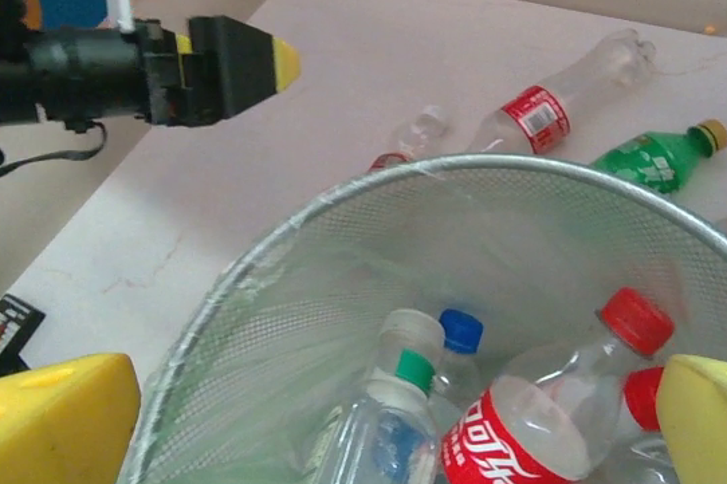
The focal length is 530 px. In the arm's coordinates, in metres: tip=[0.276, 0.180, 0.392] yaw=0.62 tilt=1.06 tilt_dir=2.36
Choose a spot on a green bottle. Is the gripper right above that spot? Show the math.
Green bottle: at (656, 160)
Going straight down, the gripper lands at: (508, 474)
Offset right in the picture ≈ 0.138 m
Offset up in the picture ≈ 0.245 m
Picture right, in the arm's axes = (cos(yaw), sin(yaw)) = (cos(0.62), sin(0.62)) = (0.814, 0.581)
Picture up, in the arm's axes = (-sin(yaw), cos(yaw)) = (-0.581, 0.814)
Move = offset right × picture right + offset up × picture up = 0.138 × (0.814, 0.581) + 0.245 × (-0.581, 0.814) = (-0.030, 0.280) m
Target = tip + move = (0.276, 0.180) + (-0.030, 0.280) = (0.246, 0.460) m
Distance to move = √((-0.030)² + 0.280²) = 0.282 m
Lined up (within 0.02 m)? 0.282 ≥ 0.02, so no
